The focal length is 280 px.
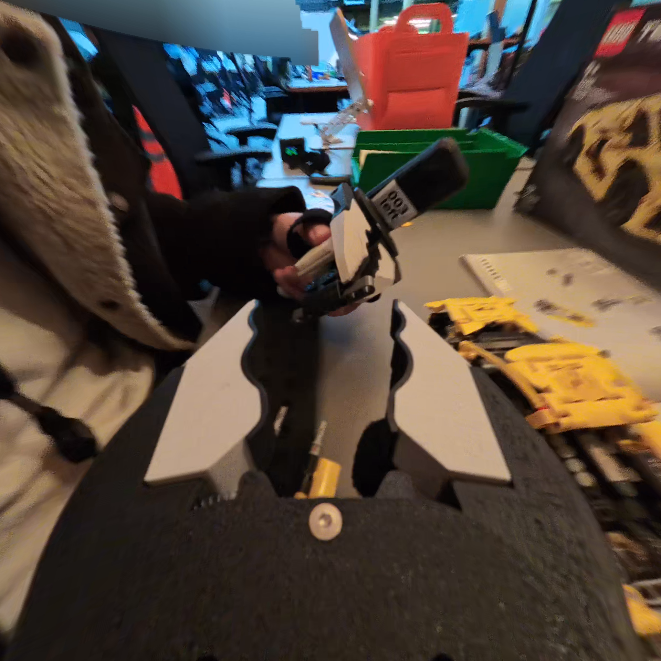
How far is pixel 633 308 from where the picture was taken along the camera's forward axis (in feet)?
1.05

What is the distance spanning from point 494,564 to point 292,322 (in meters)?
0.26

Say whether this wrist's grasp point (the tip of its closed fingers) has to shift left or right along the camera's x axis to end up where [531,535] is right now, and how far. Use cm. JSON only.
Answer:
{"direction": "right", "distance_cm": 3.8}

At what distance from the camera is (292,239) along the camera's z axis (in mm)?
233

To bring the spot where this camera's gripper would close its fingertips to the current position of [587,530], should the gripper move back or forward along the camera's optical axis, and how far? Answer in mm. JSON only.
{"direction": "back", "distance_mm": 101}

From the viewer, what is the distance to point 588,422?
0.16m

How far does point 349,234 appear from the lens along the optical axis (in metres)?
0.17

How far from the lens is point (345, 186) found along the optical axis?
0.715ft

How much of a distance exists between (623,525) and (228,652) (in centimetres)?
23.2

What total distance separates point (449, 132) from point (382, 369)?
25.10 inches

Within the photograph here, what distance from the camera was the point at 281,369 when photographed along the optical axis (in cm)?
24.5

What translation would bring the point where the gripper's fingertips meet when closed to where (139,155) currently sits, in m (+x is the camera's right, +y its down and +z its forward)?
(-0.173, -0.145, 0.101)

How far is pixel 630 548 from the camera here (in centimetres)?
15.4

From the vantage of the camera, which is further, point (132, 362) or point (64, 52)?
point (132, 362)

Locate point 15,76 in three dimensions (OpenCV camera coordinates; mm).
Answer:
(-163, -131, 144)

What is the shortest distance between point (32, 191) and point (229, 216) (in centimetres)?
15.0

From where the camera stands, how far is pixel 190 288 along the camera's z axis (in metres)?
0.35

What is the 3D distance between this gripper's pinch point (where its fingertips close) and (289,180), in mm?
678

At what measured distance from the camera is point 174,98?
99.5 centimetres

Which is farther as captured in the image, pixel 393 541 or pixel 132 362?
pixel 132 362

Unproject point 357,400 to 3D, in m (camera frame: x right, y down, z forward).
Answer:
(0.024, 0.062, 0.247)

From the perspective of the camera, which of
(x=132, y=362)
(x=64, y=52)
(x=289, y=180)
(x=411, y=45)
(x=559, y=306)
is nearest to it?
(x=64, y=52)

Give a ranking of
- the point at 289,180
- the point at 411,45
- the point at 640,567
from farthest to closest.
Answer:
the point at 411,45 > the point at 289,180 > the point at 640,567

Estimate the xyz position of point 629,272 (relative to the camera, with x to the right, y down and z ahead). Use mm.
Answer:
(422, -81, 391)

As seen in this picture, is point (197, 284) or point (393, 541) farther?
point (197, 284)

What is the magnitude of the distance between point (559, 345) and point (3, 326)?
0.38m

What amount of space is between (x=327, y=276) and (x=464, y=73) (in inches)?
195.36
